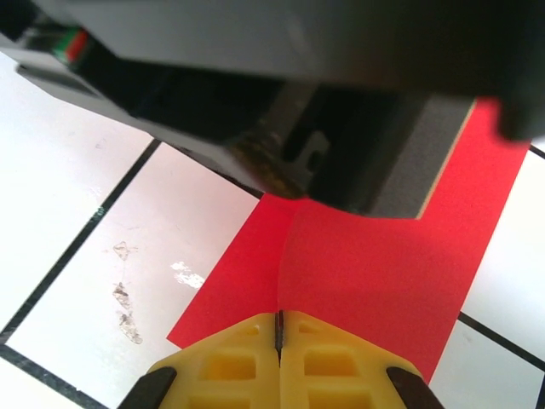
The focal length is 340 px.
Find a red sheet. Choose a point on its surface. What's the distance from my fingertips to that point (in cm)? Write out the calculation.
Where the fingertips would meet: at (279, 332), depth ~ 9.3 cm
Red sheet: at (388, 281), depth ~ 13.1 cm
Forward = object depth - fingertip depth = 13.1 - 9.3 = 3.8 cm
Right of the fingertips ~ 4.3 cm
Down from the fingertips ~ -0.6 cm
Straight-line distance = sqrt(forward**2 + right**2 + down**2) = sqrt(3.8**2 + 4.3**2 + (-0.6)**2) = 5.8 cm
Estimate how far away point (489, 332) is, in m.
0.147
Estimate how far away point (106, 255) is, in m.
0.133
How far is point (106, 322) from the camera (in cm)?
12.7
